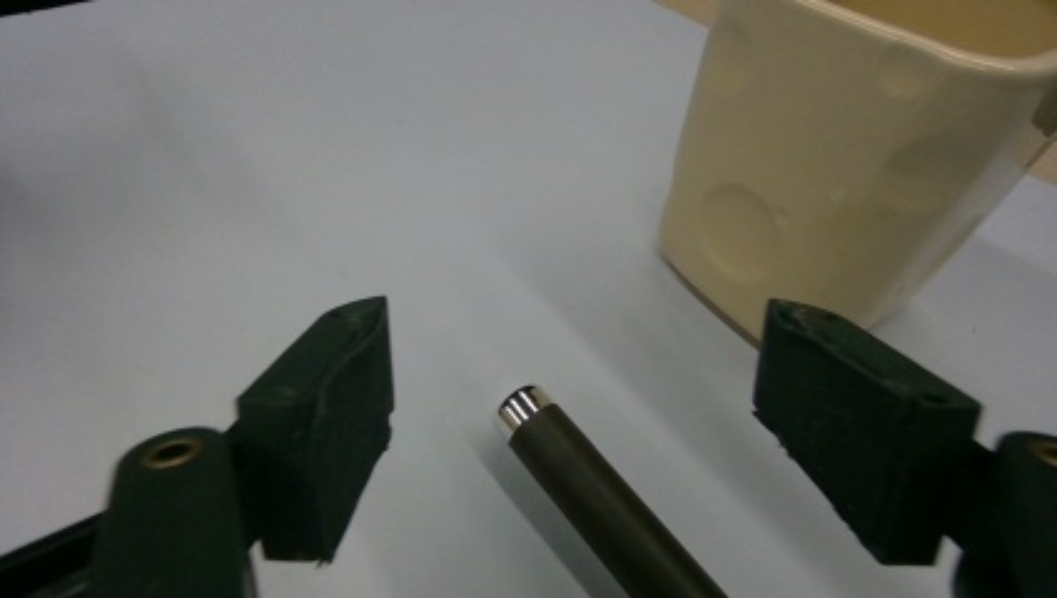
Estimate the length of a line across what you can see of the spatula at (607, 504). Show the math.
Actual size: about 1.8 cm
Edges: (576, 532), (628, 486)
Size in the image = sqrt((628 - 576)^2 + (532 - 486)^2) = 69 px
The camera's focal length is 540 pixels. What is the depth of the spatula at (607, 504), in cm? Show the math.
Distance = focal length * actual size / size in the image = 540 * 1.8 / 69 = 14.1 cm
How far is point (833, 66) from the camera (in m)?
0.13
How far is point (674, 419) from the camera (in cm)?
17.7
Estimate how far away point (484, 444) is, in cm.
17.0
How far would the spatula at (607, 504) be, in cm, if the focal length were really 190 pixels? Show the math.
Distance = focal length * actual size / size in the image = 190 * 1.8 / 69 = 5.0 cm
